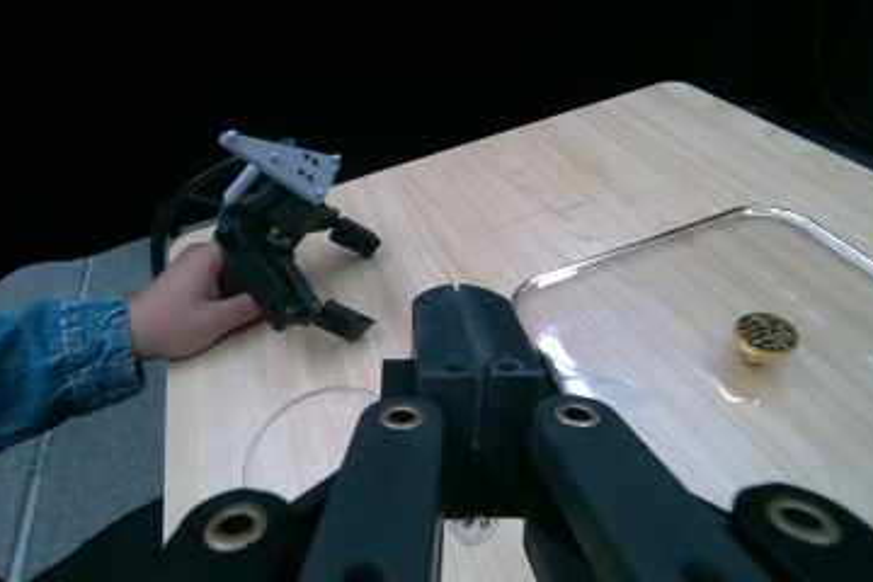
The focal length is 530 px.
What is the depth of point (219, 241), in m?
0.365
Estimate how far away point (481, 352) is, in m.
0.088
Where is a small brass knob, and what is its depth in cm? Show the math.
Pixel: (765, 333)
Edge pixels: (739, 348), (789, 323)
Span in pixels = sqrt((789 - 739)**2 + (348 - 323)**2) = 56 px
Real span ~ 3.4 cm
Distance = focal length * real span / span in pixels = 530 * 3.4 / 56 = 32.2 cm
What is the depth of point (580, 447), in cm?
6.4
